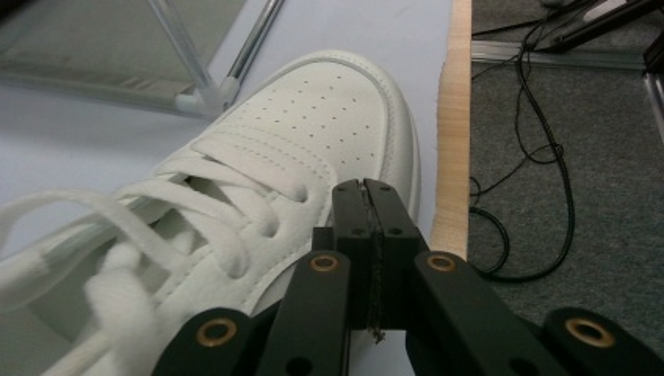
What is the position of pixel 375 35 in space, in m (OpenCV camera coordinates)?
(0.033, -0.112, 0.247)

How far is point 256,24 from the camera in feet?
0.849

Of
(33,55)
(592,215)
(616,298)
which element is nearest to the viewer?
(33,55)

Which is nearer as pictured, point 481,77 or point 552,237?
point 552,237

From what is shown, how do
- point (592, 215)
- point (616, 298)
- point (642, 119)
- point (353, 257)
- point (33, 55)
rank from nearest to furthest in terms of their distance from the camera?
point (353, 257)
point (33, 55)
point (616, 298)
point (592, 215)
point (642, 119)

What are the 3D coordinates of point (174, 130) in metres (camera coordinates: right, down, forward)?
(-0.102, -0.038, 0.222)

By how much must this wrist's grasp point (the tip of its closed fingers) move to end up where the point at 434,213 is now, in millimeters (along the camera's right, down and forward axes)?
(47, 5, 71)

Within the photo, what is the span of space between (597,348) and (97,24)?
36.3 centimetres

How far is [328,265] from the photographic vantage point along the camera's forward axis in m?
0.074

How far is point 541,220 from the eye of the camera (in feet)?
2.724

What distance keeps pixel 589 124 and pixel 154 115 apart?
43.90 inches

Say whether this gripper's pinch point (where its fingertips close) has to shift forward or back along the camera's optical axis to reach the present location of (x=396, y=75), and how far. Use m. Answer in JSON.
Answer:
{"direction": "forward", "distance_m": 0.115}

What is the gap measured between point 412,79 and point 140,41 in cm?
21.0

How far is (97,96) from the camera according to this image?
241 mm

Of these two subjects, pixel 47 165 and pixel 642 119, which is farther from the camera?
pixel 642 119

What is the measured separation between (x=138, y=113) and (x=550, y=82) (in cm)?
115.9

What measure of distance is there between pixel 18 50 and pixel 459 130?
1.132 feet

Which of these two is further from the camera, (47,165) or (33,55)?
(33,55)

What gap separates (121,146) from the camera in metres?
0.220

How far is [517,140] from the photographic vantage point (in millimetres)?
943

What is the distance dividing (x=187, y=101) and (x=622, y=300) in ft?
3.075

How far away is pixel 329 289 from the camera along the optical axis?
65 mm

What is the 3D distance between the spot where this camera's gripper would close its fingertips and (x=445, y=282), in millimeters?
50

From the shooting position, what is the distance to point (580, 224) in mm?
815

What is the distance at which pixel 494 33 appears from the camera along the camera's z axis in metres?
1.142

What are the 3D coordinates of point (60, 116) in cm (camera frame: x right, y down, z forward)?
(-19.0, -5.1, 23.8)

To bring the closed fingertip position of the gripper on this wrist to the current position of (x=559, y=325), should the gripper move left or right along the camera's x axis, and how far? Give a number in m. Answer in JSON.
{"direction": "right", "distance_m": 0.029}
